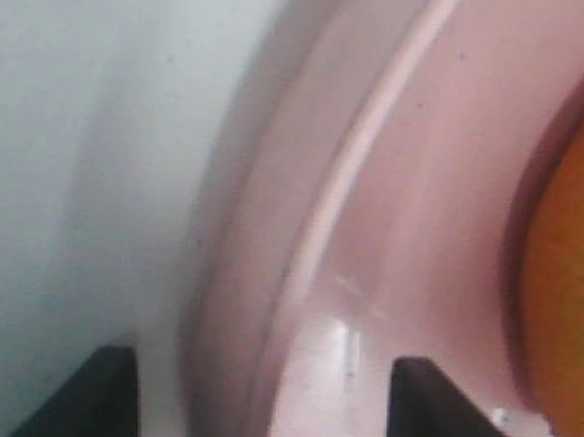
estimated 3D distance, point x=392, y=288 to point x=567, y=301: 33 millimetres
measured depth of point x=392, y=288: 146 millimetres
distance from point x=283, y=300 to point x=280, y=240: 8 millimetres
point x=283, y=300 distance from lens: 121 millimetres
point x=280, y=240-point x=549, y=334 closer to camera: point x=280, y=240
